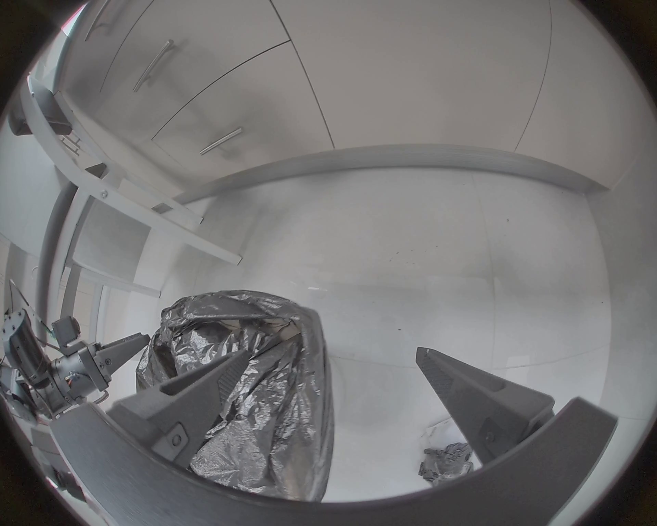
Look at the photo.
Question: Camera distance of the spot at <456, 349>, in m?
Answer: The camera sees the spot at <456, 349> at a depth of 0.254 metres.

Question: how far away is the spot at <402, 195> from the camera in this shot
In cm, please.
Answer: In this image, the depth of the spot at <402, 195> is roughly 38.0 centimetres.

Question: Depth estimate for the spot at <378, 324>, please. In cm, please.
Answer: In camera coordinates, the spot at <378, 324> has a depth of 31.1 centimetres.

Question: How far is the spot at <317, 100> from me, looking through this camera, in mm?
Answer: The camera is separated from the spot at <317, 100> by 237 millimetres.

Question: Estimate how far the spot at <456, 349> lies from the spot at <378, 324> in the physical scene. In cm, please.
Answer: The vector from the spot at <378, 324> to the spot at <456, 349> has a length of 15.2 centimetres.

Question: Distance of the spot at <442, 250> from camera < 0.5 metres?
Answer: Yep.

